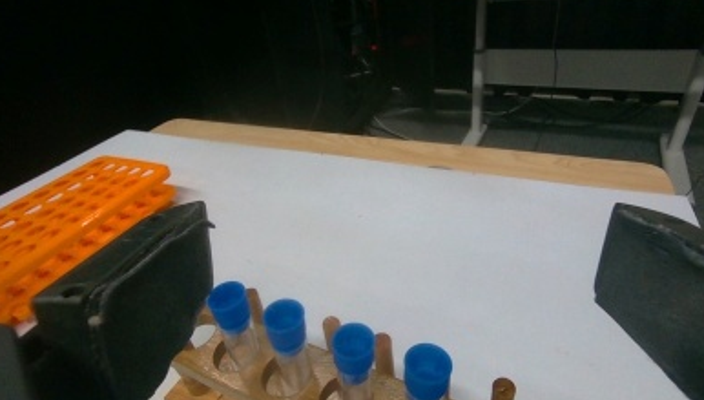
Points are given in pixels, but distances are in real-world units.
Between pixel (x=393, y=28) and pixel (x=44, y=207), what's the distance? Answer: ~76.4 inches
What's the distance from my viewpoint to pixel (x=679, y=72)? Answer: ~54.4 inches
Pixel (x=238, y=115) closer than 30 inches to the lens? Return a boolean. Answer: false
Which lies at the greater depth: pixel (x=393, y=28) or pixel (x=44, y=207)? Answer: pixel (x=393, y=28)
